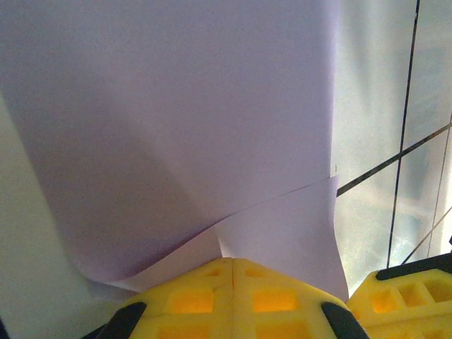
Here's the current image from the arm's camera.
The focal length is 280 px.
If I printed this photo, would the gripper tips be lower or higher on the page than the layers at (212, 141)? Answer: The gripper tips are lower in the photo.
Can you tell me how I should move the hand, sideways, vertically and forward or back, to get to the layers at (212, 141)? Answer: Left: 1 centimetre; up: 4 centimetres; forward: 1 centimetre.
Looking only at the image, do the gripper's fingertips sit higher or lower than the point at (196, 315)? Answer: The gripper's fingertips are higher in the image.
